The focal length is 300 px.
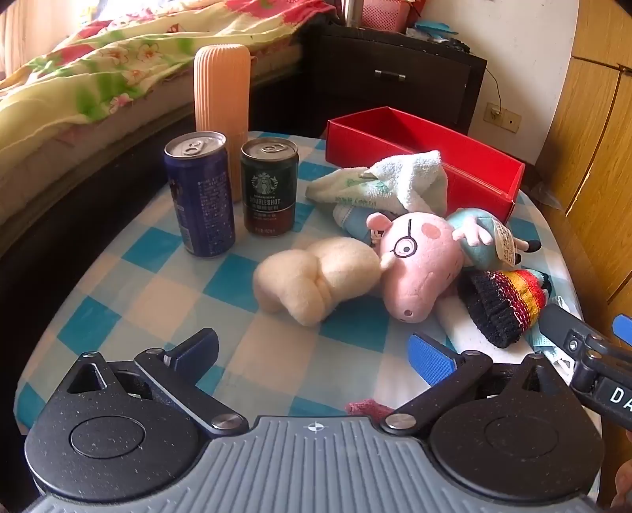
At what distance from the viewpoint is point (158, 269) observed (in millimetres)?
256

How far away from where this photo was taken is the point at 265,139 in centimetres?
26.6

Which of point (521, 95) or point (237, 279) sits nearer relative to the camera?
point (237, 279)

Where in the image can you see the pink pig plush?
(418, 264)

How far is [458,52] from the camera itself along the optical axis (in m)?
0.578

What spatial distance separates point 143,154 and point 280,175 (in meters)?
0.253

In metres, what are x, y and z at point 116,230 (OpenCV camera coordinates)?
(-0.235, -0.043, 0.291)

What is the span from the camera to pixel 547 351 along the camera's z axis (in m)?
0.190

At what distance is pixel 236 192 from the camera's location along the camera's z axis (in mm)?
325

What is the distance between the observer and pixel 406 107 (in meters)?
0.743

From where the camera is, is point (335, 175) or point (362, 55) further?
point (362, 55)

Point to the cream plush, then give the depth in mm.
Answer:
(316, 282), 201 mm

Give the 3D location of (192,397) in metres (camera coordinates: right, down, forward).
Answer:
(-0.033, 0.036, 0.070)

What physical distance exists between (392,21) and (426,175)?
87.3 centimetres

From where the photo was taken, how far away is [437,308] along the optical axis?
0.779 feet

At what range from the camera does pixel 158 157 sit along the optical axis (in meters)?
0.380

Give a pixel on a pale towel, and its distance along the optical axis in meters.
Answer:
(387,181), 0.251 meters

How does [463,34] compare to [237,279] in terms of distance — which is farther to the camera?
[463,34]

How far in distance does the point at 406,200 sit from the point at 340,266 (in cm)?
9.5

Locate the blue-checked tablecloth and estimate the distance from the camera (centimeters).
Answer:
(166, 300), 23.4 centimeters

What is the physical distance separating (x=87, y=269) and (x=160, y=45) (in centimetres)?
37.1
